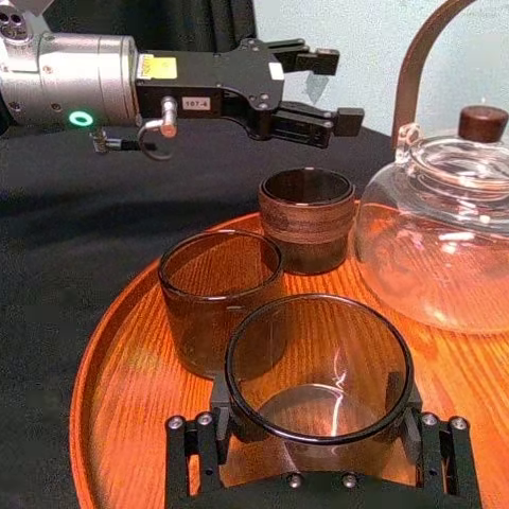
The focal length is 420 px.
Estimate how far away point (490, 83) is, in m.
0.46
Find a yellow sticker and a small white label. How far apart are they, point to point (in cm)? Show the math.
Yellow sticker: pixel (160, 67), depth ~ 27.6 cm
Small white label: pixel (198, 104), depth ~ 28.0 cm
Offset in the image plane ~ 3.4 cm
Depth offset = 28.0 - 27.6 = 0.4 cm
Straight-line distance = sqrt(offset in the image plane**2 + depth offset**2) = sqrt(3.4**2 + 0.4**2) = 3.4 cm
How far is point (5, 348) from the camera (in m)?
0.26
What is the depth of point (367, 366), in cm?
18.5
